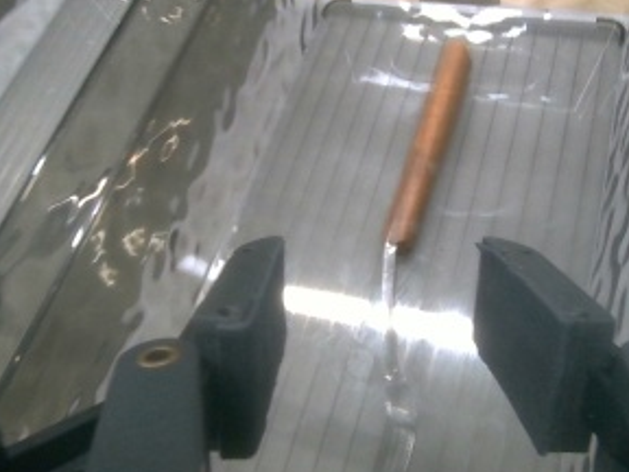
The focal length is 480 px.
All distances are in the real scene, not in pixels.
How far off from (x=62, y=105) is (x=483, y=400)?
26.7 cm

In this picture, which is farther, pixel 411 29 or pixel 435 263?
pixel 411 29

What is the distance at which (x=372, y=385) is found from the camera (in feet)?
0.58

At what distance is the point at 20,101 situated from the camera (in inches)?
11.26

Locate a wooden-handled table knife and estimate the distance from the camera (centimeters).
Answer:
(426, 143), 20.2 centimeters

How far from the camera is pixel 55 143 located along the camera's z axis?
158 millimetres

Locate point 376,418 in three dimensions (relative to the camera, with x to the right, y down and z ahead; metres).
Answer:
(0.023, 0.067, 0.171)

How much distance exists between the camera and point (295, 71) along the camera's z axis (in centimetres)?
23.8

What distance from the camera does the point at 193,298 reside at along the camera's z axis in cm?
19.6

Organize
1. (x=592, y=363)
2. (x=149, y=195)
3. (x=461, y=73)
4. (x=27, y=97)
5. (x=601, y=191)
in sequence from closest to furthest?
(x=592, y=363) → (x=149, y=195) → (x=601, y=191) → (x=461, y=73) → (x=27, y=97)

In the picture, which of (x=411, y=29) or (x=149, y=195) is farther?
(x=411, y=29)

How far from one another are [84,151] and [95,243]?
4.3 cm

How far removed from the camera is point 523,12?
22.5 cm

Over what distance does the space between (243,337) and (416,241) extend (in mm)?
134

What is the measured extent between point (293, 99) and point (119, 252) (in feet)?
0.40

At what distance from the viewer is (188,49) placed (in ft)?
0.55

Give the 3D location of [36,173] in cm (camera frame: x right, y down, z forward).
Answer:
(-8.8, -2.0, 15.5)

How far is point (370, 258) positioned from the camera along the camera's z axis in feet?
0.64
